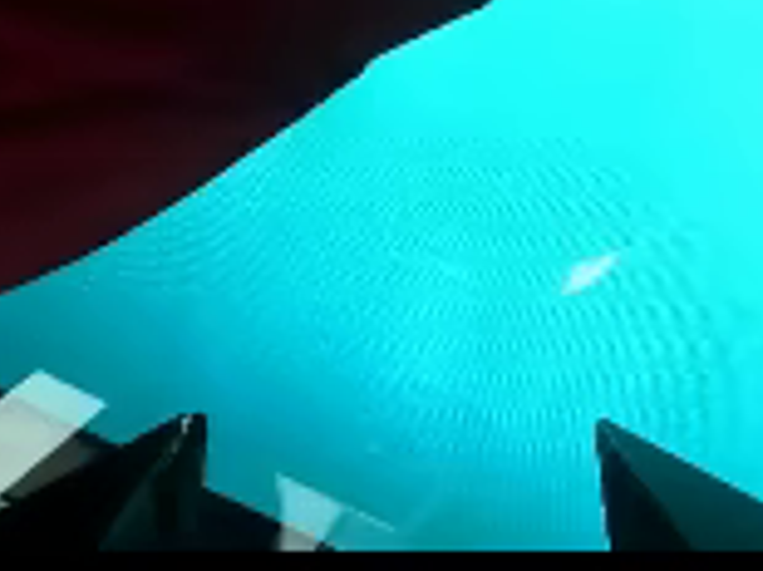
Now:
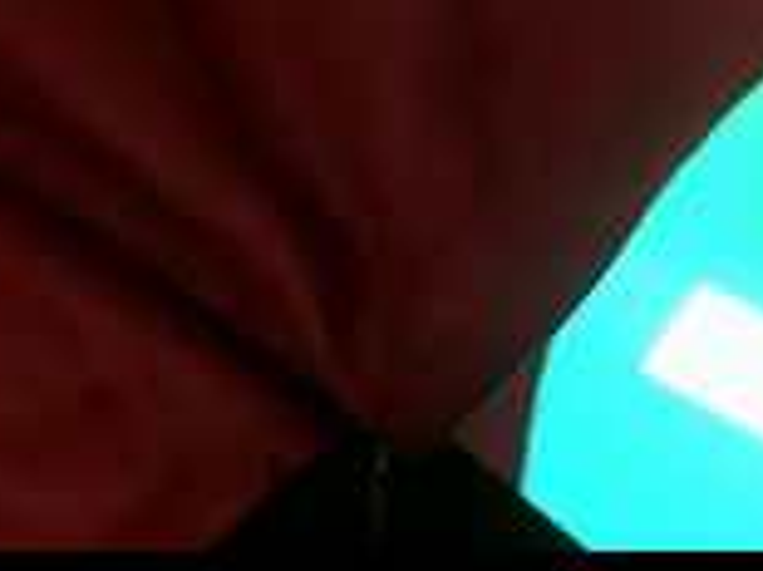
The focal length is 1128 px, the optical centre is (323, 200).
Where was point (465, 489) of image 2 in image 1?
on the gripper
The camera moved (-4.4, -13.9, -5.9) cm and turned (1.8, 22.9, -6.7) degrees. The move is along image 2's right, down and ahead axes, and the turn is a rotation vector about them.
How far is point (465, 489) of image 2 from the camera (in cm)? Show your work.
Match in image 1: it moves with the camera, so can't triangulate
Depth by eye ≈ 15.6 cm
